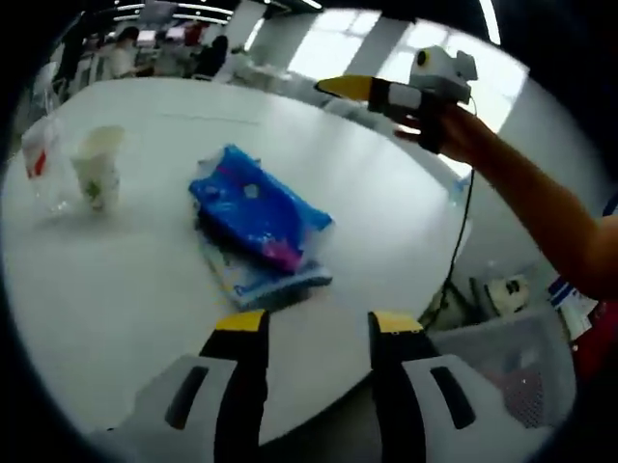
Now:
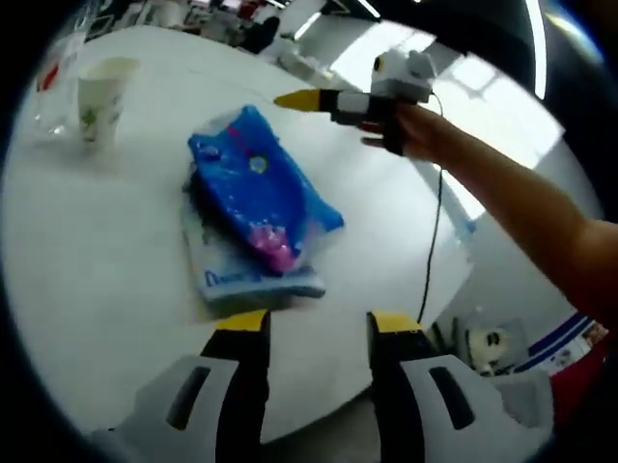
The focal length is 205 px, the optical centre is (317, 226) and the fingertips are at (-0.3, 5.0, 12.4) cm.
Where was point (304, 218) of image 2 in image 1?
[300, 224]
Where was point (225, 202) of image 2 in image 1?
[234, 228]
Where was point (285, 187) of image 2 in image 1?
[277, 204]
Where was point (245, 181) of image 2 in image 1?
[245, 207]
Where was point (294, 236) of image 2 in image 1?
[295, 241]
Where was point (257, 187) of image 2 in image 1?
[255, 209]
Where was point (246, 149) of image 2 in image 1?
[238, 181]
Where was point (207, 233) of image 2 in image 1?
[227, 257]
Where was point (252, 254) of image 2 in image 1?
[266, 262]
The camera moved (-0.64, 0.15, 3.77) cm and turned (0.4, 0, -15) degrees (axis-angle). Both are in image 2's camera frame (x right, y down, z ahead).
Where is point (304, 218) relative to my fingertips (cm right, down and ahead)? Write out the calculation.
Same point in image 1: (300, 224)
Lens distortion: small
Corrected for the turn = (300, 224) rotated by (-0.4, 0, 15) degrees = (301, 221)
Disparity in x = 301 - 304 = -3 px, too small to triangulate
Depth ≈ 15.9 cm
Right of the camera = (x - centre x) * depth / focal length = (304 - 317) * 15.9 / 205 = -1.0 cm
Down from the camera = (y - centre y) * depth / focal length = (218 - 226) * 15.9 / 205 = -0.6 cm
From the fingertips = (right, down, depth) - fingertips = (-1.0, -0.6, 15.9) - (-0.3, 5.0, 12.4) = (-0.7, -5.6, 3.5) cm
Between the fingers? no
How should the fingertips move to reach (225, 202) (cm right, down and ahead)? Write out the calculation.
Same point in image 1: (234, 228)
Lens distortion: too large to triangulate
Depth ≈ 13.3 cm
Right of the camera ≈ -6.4 cm
Down from the camera ≈ -1.7 cm
From the fingertips = (right, down, depth) - fingertips = (-6.4, -1.7, 13.3) - (-0.3, 5.0, 12.4) = (-6.1, -6.7, 0.9) cm
Between the fingers? no
